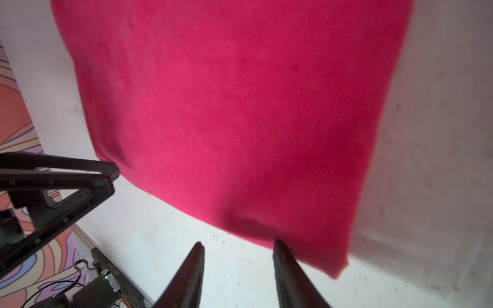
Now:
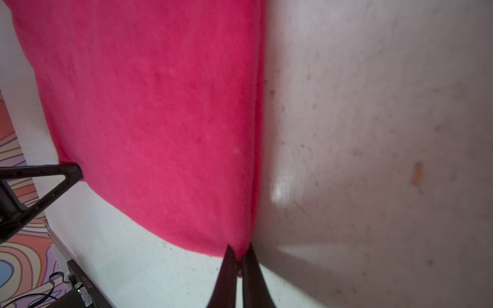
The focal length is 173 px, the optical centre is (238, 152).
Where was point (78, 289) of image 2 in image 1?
[106, 276]
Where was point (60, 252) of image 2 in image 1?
[82, 241]
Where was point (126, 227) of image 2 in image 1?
[169, 220]
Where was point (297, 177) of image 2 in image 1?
[401, 176]
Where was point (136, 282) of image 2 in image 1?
[174, 272]
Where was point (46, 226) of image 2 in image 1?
hidden
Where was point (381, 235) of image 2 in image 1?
out of view
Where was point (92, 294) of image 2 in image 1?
[119, 280]
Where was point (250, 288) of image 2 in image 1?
on the gripper
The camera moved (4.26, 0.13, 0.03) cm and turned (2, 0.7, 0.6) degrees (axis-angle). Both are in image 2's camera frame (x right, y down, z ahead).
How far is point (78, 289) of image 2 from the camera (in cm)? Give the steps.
In image 1: (106, 276)
Lens distortion: small, but non-square pixels can throw off triangulation
Depth by eye ≈ 34.7 cm
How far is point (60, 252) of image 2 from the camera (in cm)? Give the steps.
In image 1: (82, 241)
Lens distortion: small, but non-square pixels can throw off triangulation
Depth by eye ≈ 46.2 cm
